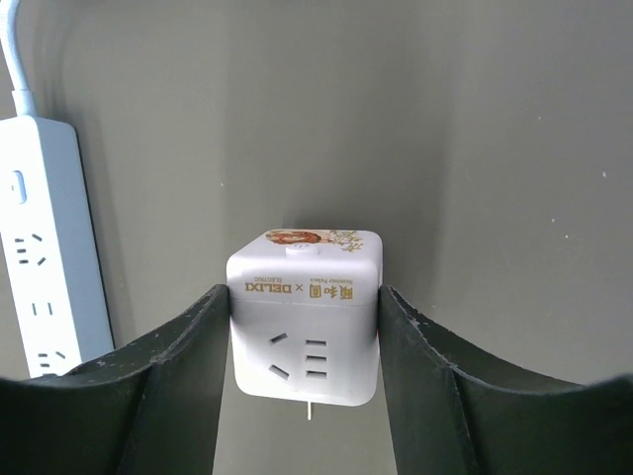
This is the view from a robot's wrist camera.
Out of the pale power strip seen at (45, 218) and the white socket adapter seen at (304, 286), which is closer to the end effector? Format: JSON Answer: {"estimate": "white socket adapter"}
